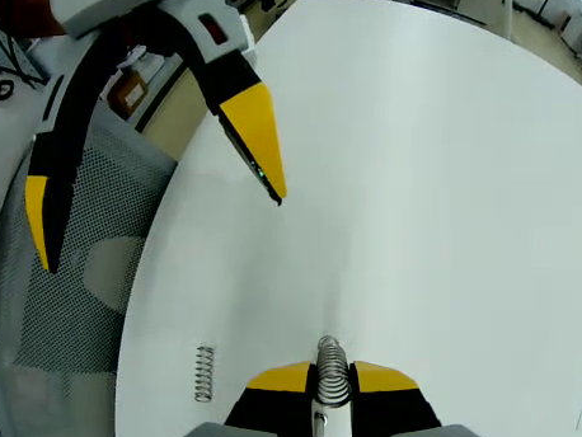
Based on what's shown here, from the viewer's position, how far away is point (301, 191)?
26.4 centimetres

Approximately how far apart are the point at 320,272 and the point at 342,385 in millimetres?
141

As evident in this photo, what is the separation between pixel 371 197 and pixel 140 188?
262 millimetres

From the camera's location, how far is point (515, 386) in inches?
6.15

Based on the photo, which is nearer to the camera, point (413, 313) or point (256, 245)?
point (413, 313)

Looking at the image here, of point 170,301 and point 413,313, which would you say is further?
point 170,301

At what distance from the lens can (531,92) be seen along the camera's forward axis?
29.3cm

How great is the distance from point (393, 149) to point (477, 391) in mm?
269

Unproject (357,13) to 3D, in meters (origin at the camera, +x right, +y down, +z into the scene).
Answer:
(0.109, -0.408, 0.400)

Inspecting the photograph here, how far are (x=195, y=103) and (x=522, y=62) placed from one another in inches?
62.19

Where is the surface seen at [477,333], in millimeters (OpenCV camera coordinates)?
(171, 107, 188)

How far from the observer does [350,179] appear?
0.26 metres

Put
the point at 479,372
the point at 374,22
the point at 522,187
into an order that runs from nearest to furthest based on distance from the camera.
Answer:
1. the point at 479,372
2. the point at 522,187
3. the point at 374,22

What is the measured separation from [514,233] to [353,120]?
0.738 ft

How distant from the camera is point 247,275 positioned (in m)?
0.24

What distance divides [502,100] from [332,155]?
0.30 metres

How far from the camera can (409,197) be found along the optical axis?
247mm

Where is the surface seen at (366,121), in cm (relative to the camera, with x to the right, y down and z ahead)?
(8.4, -11.5, 28.8)

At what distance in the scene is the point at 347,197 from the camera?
256 millimetres

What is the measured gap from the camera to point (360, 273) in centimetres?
22.7

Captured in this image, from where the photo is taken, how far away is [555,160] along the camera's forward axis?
24.0cm

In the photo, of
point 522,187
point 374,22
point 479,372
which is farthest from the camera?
point 374,22

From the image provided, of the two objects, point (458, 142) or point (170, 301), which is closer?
point (170, 301)
